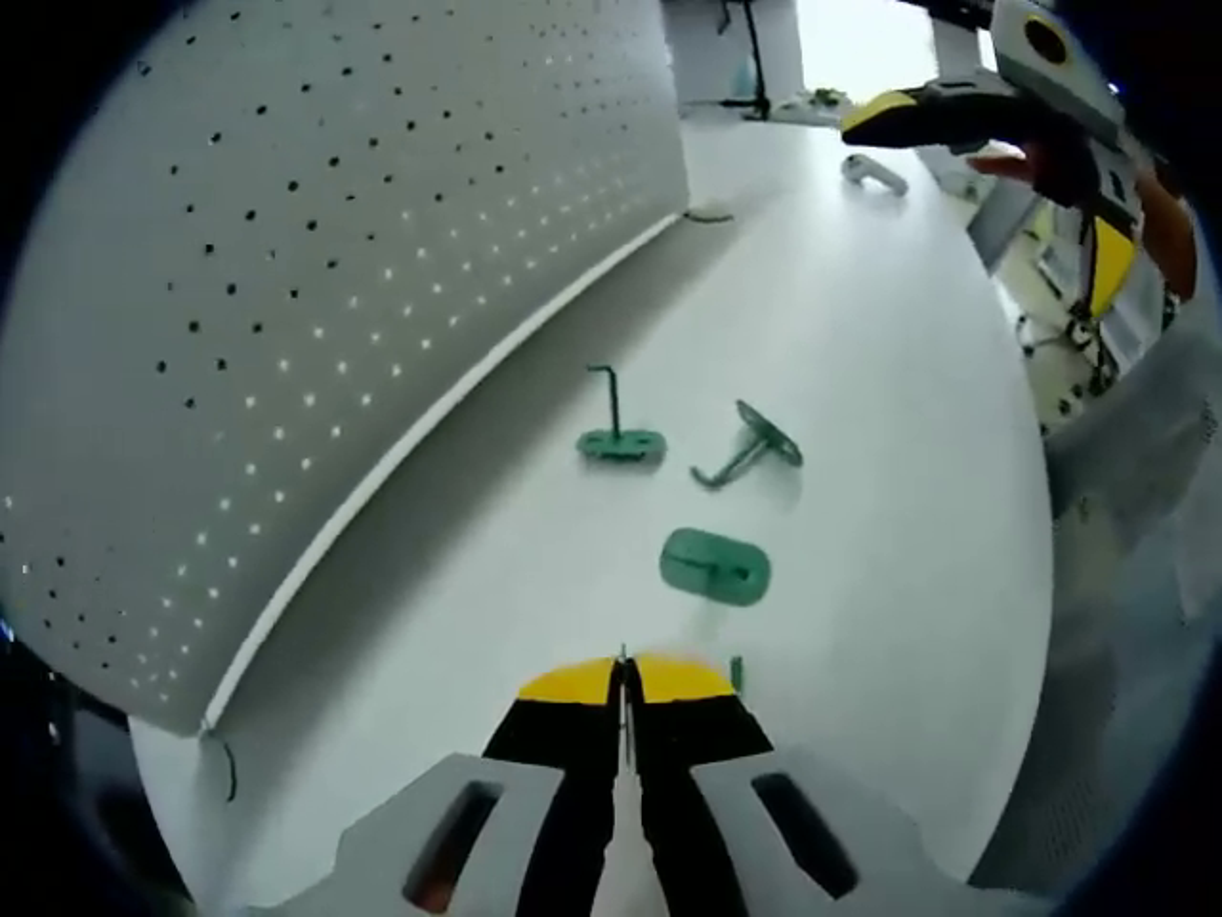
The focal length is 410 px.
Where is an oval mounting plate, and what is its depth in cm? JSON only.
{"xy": [716, 566], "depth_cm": 15.5}
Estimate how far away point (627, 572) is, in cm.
16.8
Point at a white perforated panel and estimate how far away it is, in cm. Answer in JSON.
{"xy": [289, 289], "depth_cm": 13.7}
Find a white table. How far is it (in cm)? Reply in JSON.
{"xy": [898, 383], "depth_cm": 20.2}
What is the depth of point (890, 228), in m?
0.346
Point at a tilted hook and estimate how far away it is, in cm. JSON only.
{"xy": [749, 446], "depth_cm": 19.3}
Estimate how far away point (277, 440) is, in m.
0.160
